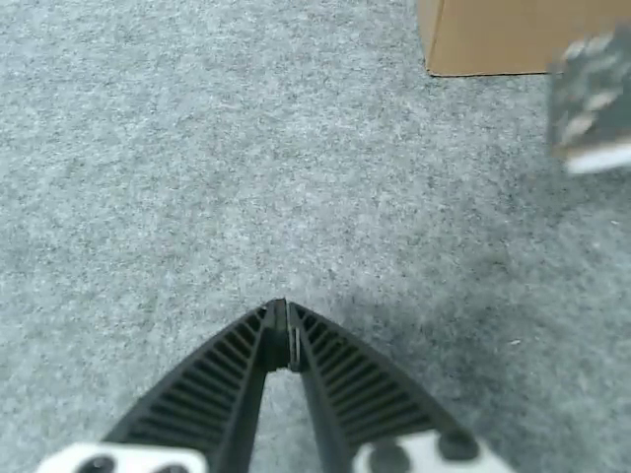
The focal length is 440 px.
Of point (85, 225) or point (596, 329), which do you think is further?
point (85, 225)

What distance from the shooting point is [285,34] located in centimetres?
25.7

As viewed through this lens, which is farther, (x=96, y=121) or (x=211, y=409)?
(x=96, y=121)

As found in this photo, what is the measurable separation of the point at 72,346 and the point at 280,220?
99 mm

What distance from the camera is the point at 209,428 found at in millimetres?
84

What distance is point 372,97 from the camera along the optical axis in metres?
0.23

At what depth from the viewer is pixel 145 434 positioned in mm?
81

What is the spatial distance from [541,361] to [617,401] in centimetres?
2.8

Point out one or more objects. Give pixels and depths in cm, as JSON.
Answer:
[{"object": "cardboard box", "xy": [513, 40], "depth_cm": 21.5}]

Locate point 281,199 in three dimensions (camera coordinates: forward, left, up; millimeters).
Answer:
(205, 15, 17)

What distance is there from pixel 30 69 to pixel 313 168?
0.18m

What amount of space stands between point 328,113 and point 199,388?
0.551 feet

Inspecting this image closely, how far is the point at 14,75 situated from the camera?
25.7 centimetres

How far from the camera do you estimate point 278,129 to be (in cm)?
22.5

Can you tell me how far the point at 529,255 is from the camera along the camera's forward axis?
18.6cm

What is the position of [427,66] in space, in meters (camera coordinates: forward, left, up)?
(0.234, -0.059, 0.089)

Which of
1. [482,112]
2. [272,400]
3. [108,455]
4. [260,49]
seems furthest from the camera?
[260,49]

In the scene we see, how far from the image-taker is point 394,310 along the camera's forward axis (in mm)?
179
